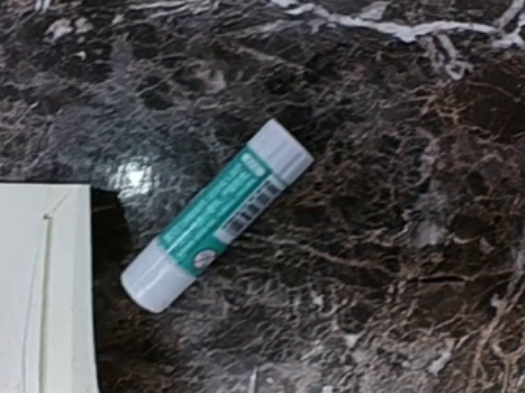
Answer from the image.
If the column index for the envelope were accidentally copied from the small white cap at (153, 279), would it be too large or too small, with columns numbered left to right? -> too large
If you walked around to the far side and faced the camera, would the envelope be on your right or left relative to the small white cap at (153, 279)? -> right
